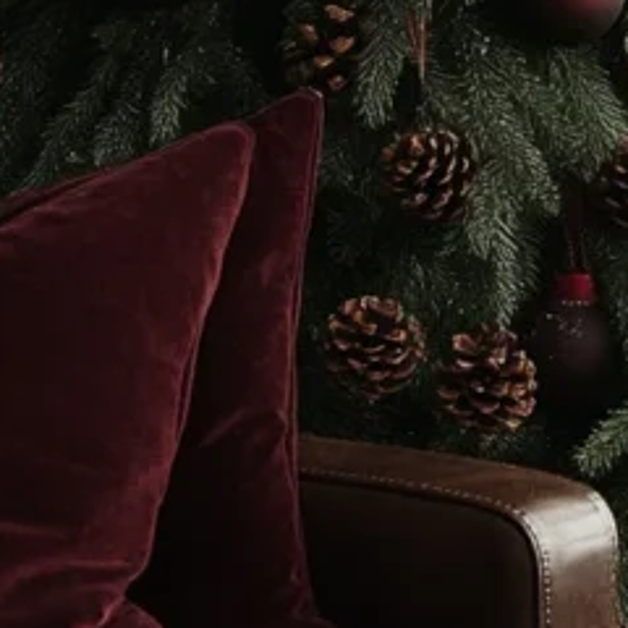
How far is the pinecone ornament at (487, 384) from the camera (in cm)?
290.4
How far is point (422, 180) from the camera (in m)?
2.875
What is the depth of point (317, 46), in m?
2.914
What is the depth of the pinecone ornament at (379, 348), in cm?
290.6
